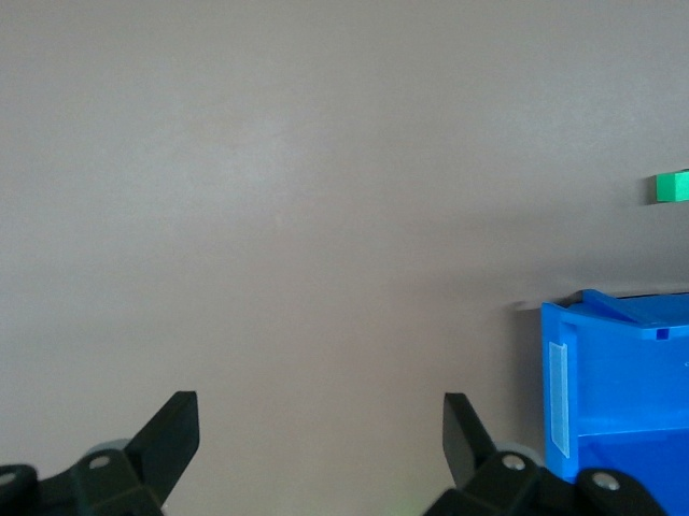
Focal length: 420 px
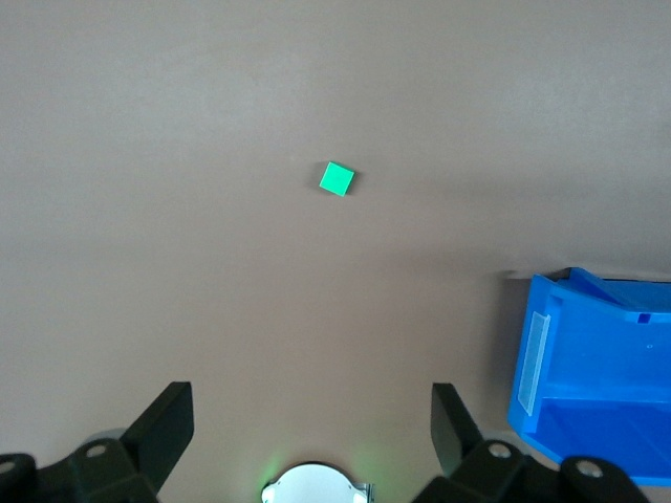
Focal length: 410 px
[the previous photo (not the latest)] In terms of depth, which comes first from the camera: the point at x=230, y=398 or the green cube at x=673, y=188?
That would be the green cube at x=673, y=188.
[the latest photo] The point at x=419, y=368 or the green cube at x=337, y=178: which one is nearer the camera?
The green cube at x=337, y=178 is closer to the camera.
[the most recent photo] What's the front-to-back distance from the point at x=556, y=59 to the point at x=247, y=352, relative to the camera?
My estimate is 14.4 cm.
